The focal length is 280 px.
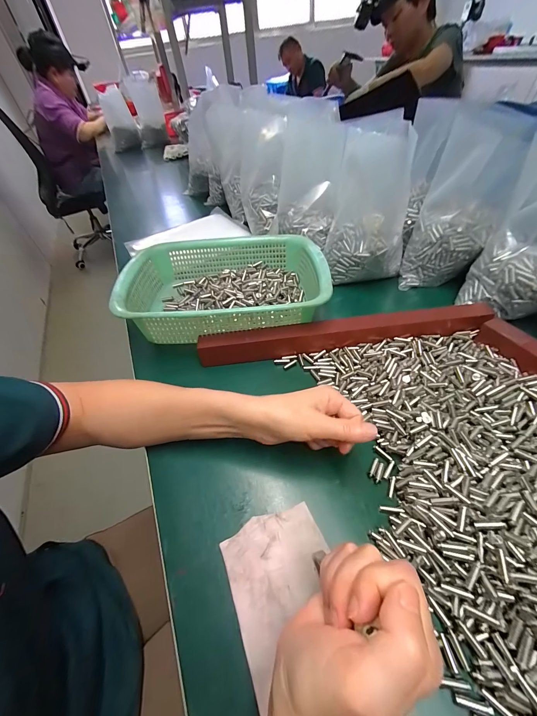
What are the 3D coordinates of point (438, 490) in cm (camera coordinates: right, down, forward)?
(15.0, 11.7, 24.9)

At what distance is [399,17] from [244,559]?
1609mm

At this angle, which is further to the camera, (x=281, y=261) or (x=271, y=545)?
(x=281, y=261)

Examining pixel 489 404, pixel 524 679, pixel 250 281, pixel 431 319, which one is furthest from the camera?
pixel 250 281

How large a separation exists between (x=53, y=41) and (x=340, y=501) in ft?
7.60

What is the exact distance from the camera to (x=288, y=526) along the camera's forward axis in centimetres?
25.3

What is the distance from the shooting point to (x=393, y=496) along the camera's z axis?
267 millimetres

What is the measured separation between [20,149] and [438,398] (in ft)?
7.56

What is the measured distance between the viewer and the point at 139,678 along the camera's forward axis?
1.019 ft

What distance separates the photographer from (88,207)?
1.92m

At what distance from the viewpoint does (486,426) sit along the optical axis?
0.30 metres

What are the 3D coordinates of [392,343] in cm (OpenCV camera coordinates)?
(17.0, -2.0, 38.7)

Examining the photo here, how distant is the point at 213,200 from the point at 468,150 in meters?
0.63

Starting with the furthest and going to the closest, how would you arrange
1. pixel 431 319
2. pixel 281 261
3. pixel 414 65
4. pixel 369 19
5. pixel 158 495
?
pixel 369 19, pixel 414 65, pixel 281 261, pixel 431 319, pixel 158 495

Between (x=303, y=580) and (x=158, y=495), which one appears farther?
(x=158, y=495)

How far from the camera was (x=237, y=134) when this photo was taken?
0.61 metres

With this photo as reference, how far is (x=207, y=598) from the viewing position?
22.4 cm

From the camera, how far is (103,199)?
75.05 inches

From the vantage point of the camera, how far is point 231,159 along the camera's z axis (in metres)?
0.66

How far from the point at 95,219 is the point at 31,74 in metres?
0.74

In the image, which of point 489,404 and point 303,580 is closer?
point 303,580

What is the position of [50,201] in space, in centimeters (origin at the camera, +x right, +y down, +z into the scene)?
(-139.7, -99.9, 180.9)

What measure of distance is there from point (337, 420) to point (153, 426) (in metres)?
0.18
